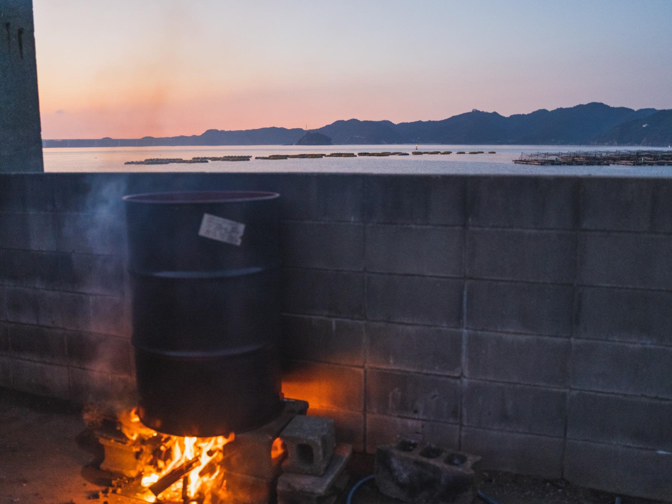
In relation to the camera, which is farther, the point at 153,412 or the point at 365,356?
the point at 365,356

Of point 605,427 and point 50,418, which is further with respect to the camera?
point 50,418

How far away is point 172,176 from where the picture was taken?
11.9 ft

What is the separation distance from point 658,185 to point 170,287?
101 inches

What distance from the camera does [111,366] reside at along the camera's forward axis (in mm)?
3983

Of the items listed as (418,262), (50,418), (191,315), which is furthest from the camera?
(50,418)

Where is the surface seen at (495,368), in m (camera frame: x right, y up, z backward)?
(0.94, -0.69, -3.07)

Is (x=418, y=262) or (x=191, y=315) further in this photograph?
(x=418, y=262)

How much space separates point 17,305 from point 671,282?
4697 mm

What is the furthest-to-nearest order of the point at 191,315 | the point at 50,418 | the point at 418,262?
the point at 50,418 → the point at 418,262 → the point at 191,315

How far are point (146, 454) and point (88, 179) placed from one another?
207 centimetres

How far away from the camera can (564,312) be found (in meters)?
2.92

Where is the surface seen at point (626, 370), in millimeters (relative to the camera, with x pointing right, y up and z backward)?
(1595, -654, -2870)

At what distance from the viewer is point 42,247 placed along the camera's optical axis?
13.4 ft

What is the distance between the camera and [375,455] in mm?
3324

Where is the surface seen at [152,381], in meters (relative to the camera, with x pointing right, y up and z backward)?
(-0.99, -0.70, -2.78)

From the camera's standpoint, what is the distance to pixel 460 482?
2777 mm

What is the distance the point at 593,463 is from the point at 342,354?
5.18ft

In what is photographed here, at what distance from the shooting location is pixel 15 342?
435cm

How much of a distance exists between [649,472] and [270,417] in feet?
7.03

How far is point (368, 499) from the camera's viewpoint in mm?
2974

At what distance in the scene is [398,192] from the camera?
10.2ft

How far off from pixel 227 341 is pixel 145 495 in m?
1.08
